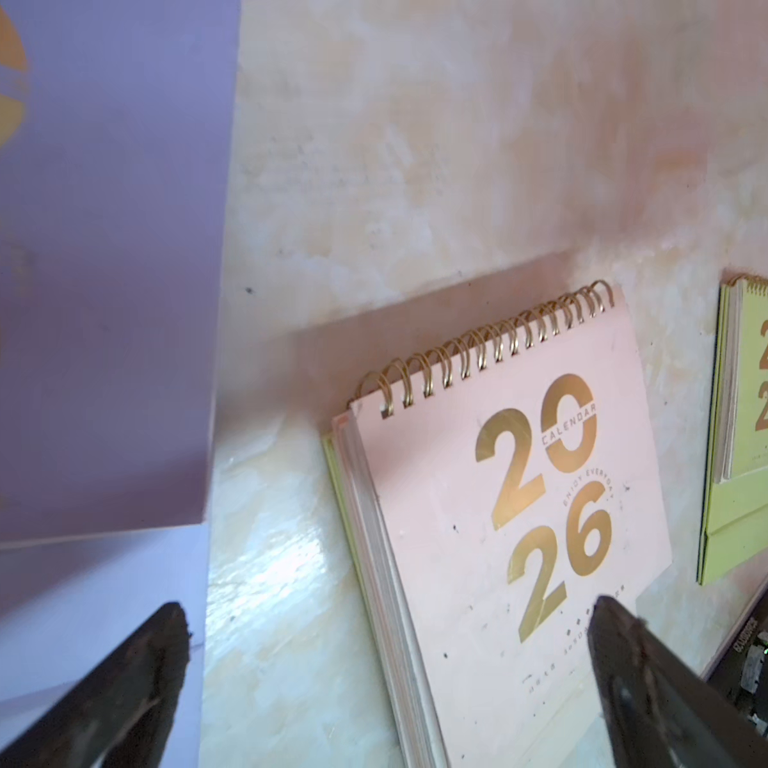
How far must you still advance to be level with the yellow-green calendar at pixel column 338, row 475?
Answer:
roughly 5.4 cm
what's the side-to-side gap from the fingers to the yellow-green calendar at pixel column 338, row 475
Answer:
left by 1.5 cm
